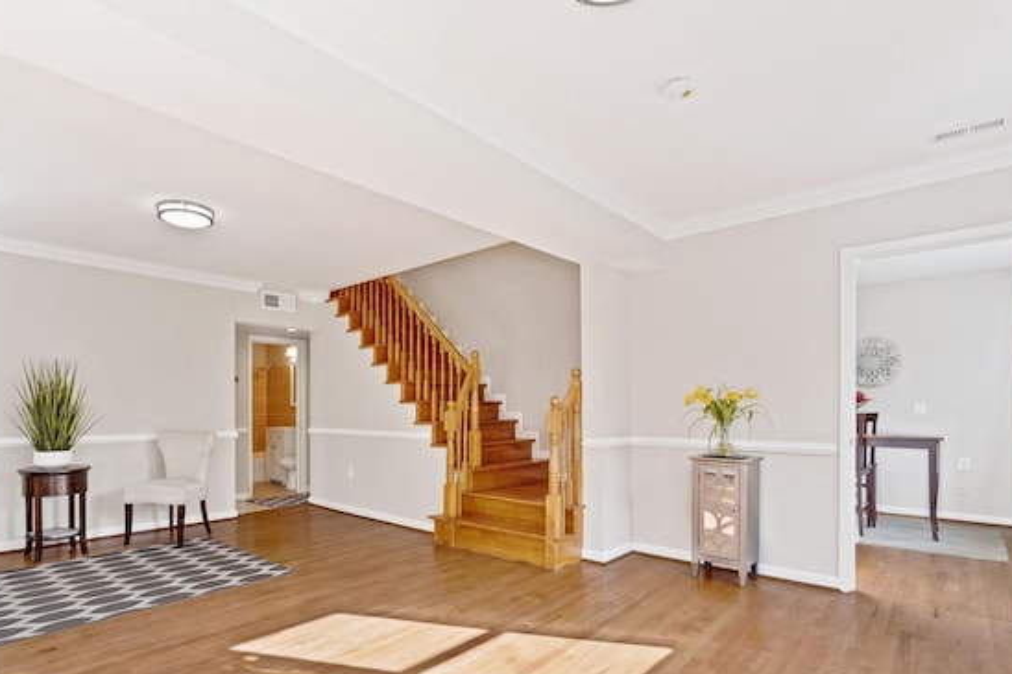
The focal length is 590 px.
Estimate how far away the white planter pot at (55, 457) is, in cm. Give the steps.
Opposite edges: (32, 459), (73, 458)
True size ≈ 31.4 cm
Size in pixels = √((73 - 32)² + (459 - 458)²) = 41 px
Distance from the camera = focal length × true size / size in pixels = 590 × 31.4 / 41 = 451.9 cm
